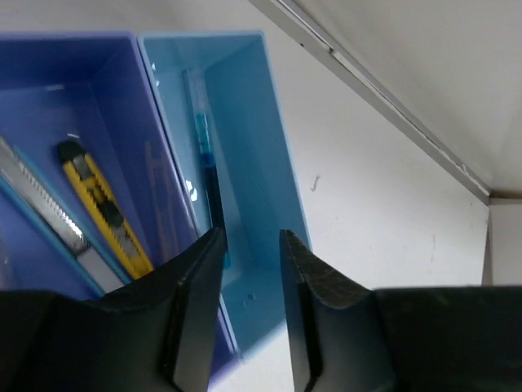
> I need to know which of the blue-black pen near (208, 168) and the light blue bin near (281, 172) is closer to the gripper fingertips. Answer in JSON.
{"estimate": "light blue bin"}
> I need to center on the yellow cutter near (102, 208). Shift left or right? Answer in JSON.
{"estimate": "left"}
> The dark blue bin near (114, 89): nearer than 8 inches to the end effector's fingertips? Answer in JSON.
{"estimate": true}
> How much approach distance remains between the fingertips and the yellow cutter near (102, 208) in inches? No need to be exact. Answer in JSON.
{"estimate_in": 1}
